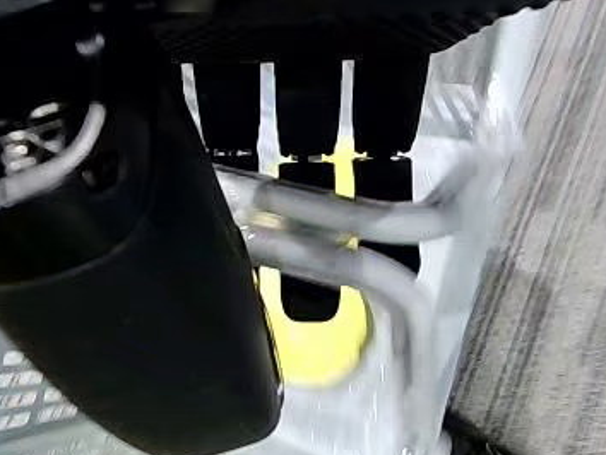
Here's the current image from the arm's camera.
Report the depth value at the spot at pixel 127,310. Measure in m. 0.067
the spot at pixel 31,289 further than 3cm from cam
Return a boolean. true
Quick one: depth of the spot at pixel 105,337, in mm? 69
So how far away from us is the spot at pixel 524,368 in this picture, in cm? 58.6
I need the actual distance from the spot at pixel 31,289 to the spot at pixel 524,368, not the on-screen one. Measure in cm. 61.0
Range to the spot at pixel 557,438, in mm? 552
